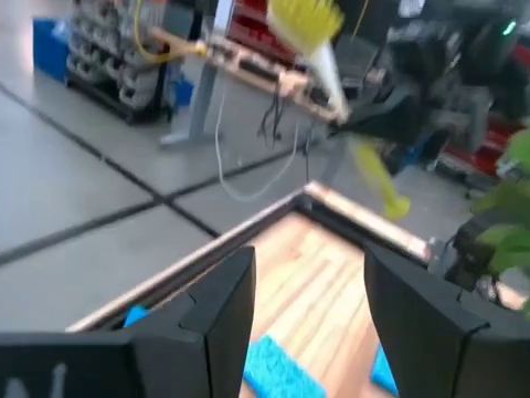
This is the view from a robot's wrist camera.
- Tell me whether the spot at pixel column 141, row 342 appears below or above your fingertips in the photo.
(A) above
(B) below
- B
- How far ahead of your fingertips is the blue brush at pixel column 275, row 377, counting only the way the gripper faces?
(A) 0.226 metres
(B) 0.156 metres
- A
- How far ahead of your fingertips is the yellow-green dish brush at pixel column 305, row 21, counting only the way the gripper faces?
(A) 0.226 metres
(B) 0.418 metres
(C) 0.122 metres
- A
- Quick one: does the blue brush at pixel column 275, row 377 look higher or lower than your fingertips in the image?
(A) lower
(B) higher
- A
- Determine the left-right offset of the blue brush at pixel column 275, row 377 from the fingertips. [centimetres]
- 1.6 centimetres to the left
